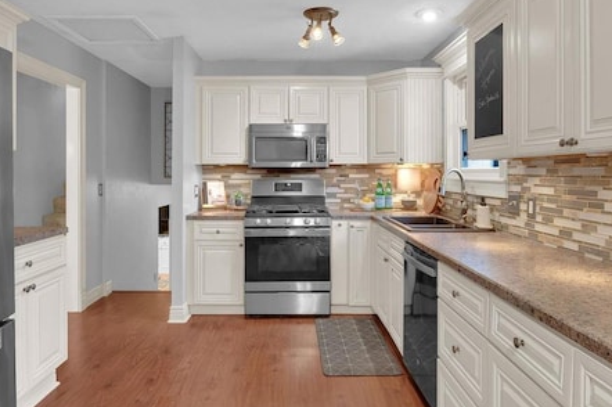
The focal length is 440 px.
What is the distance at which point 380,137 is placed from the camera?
13.8 ft

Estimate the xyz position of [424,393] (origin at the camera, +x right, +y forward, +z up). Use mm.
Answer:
(644, 2510, -1035)

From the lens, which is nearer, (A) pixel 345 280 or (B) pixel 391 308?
(B) pixel 391 308

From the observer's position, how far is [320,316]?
400cm

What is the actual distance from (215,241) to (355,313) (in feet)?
4.66

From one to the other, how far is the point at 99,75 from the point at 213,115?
134cm

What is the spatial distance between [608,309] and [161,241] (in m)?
7.67

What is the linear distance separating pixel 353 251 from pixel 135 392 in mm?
2089

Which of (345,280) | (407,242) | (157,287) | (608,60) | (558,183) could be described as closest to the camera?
(608,60)

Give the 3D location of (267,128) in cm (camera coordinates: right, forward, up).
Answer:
(-37, 417, 73)

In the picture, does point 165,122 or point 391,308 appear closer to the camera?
point 391,308

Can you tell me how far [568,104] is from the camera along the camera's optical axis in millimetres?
1620

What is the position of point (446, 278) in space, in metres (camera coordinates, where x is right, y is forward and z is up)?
(0.65, 2.09, -0.34)

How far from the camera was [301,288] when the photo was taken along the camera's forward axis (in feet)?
13.0

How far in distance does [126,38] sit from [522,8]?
311 cm

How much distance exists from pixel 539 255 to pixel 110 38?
358 centimetres

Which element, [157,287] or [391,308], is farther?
[157,287]

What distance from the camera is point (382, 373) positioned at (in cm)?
292

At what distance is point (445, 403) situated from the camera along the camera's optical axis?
7.13 ft

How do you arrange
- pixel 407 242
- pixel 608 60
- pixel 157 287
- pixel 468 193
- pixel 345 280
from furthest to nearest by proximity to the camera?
pixel 157 287, pixel 345 280, pixel 468 193, pixel 407 242, pixel 608 60

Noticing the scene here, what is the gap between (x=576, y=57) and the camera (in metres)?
1.54

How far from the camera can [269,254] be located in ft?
12.8

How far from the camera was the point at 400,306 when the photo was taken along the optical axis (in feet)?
9.89
